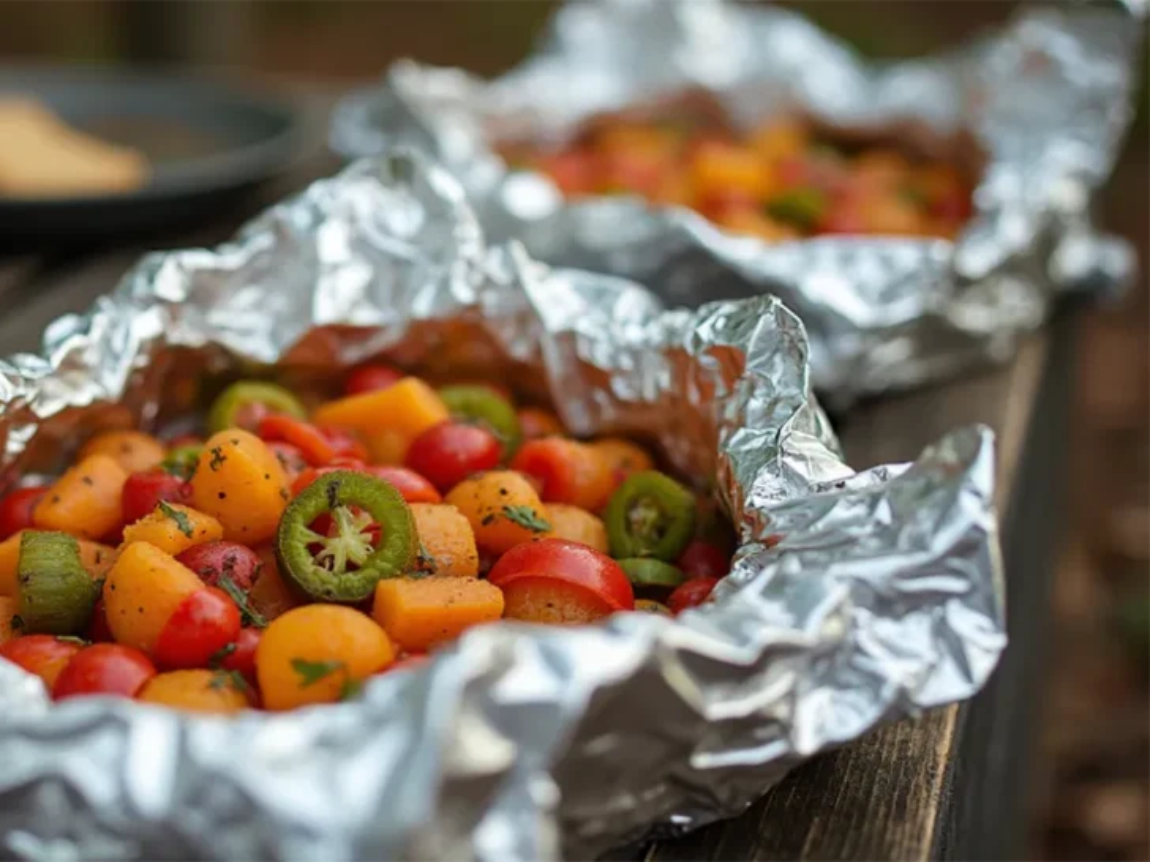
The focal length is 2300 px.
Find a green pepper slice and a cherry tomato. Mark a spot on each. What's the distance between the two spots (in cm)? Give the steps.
Green pepper slice: at (346, 537), depth ≈ 51.0 cm
Cherry tomato: at (564, 570), depth ≈ 50.3 cm
Difference across the image ≈ 4.8 cm
Depth difference = 51.0 - 50.3 = 0.7 cm
Distance = √(difference across the image² + depth difference²) = √(4.8² + 0.7²) = 4.9 cm
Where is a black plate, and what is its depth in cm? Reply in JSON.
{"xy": [89, 101], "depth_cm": 106.2}
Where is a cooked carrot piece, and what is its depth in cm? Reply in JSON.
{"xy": [387, 417], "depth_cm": 59.0}
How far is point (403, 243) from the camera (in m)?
0.640
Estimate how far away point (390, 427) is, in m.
0.590
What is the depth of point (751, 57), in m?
0.978
